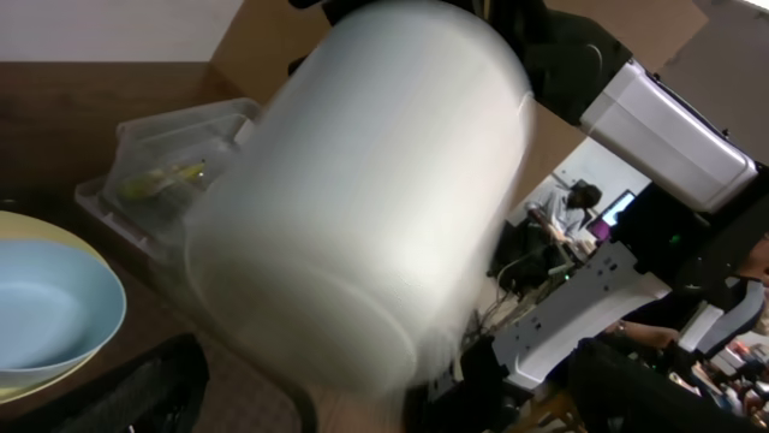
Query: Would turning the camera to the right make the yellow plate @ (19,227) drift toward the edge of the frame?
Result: Yes
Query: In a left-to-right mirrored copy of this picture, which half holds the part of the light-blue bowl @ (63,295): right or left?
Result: Right
